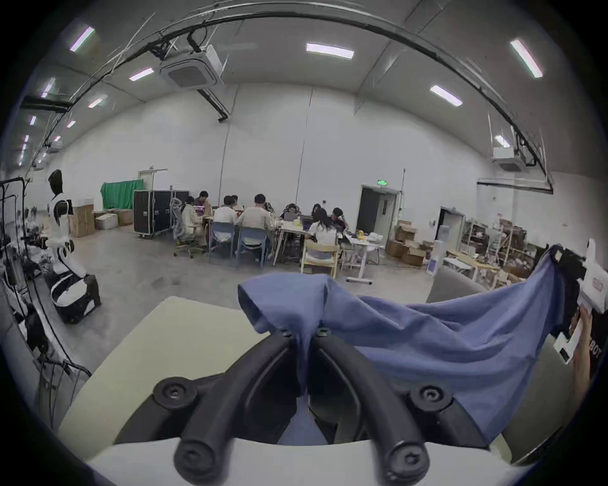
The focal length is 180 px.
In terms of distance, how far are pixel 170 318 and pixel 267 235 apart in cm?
224.7

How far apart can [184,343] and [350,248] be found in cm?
327.4

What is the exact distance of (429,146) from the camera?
17.424ft

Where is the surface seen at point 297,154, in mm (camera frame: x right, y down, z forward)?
(-200, -2836, 5289)

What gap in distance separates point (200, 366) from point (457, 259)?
502.9 cm

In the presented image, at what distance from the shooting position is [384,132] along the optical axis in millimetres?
5179

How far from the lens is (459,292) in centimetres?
84.3

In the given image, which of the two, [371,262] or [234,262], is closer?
[234,262]

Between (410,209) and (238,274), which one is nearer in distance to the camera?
(238,274)

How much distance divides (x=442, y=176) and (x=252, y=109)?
25.071 feet

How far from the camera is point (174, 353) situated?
661mm

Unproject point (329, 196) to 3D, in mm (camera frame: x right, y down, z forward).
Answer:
(810, -1543, 5666)

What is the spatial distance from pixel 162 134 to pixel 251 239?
6.501 metres

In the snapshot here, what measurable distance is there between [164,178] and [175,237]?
4.177 meters

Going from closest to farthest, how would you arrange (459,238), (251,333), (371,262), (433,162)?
(251,333), (371,262), (433,162), (459,238)

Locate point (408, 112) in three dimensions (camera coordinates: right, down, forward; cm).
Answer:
(399.8, -508.0, 494.5)

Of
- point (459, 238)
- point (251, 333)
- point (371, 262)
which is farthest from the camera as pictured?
point (459, 238)

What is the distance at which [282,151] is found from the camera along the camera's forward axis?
5.239m

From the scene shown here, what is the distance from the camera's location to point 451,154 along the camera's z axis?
17.639 ft

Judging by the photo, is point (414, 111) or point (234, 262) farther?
point (414, 111)

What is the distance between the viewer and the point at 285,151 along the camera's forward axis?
17.215 feet

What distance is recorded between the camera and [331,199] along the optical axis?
5.686 m

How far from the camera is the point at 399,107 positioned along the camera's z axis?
482.9 cm
